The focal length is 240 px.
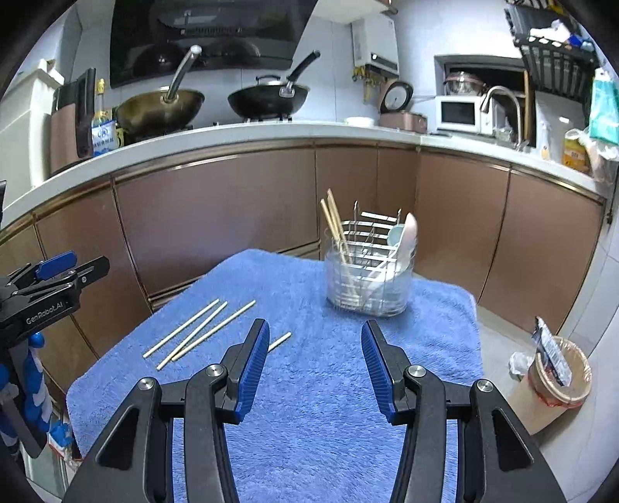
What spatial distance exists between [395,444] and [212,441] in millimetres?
243

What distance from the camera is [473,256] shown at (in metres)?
0.896

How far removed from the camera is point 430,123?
1284 millimetres

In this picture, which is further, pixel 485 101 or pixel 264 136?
pixel 485 101

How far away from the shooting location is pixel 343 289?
0.394 metres

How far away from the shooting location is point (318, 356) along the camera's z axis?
0.324 m

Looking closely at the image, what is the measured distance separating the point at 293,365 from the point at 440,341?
0.740 ft

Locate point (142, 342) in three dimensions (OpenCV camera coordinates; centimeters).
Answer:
(-31.1, 14.2, 33.1)

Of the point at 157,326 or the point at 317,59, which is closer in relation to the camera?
the point at 157,326

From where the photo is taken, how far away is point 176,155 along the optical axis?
1.443 ft

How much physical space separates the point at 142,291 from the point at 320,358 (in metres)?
0.493

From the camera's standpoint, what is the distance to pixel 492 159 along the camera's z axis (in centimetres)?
68.0

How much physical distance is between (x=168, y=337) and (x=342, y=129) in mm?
727

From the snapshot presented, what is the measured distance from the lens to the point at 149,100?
0.436 metres

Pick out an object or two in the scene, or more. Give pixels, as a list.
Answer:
- lined waste bin (553,385)

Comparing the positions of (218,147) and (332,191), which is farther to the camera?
(332,191)

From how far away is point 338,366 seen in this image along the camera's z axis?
30.5 centimetres

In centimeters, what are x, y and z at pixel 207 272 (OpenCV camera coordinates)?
(-29.3, 2.5, 60.4)
